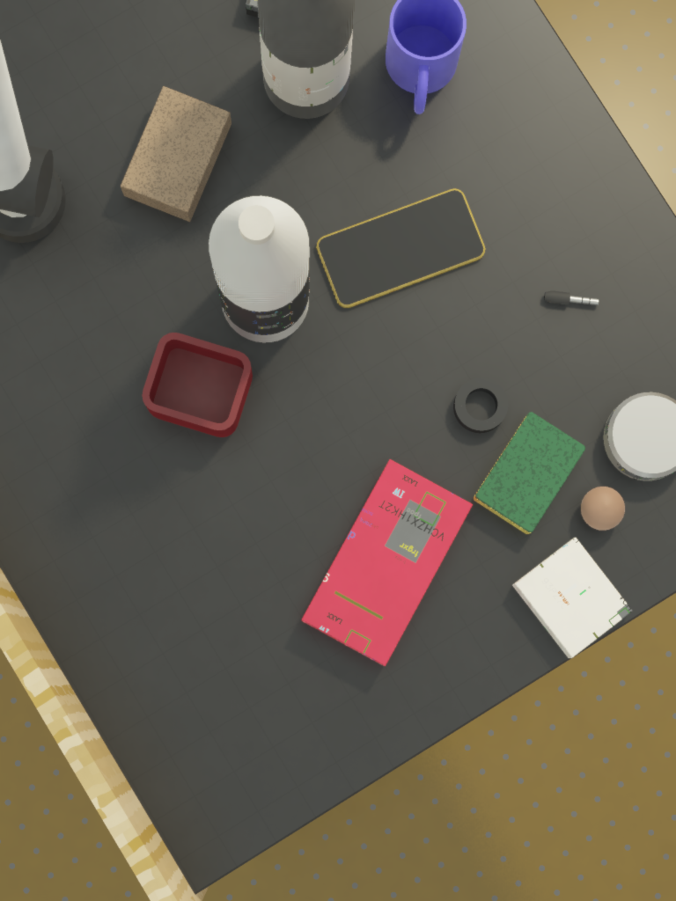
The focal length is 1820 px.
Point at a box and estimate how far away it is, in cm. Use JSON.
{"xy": [572, 597], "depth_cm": 176.3}
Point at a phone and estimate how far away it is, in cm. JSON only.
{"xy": [400, 248], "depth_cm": 182.2}
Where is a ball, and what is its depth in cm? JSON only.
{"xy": [602, 508], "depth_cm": 175.9}
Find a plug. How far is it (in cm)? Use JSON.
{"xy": [568, 298], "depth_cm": 181.4}
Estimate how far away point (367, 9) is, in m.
1.861
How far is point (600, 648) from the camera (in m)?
2.669
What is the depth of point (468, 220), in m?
1.827
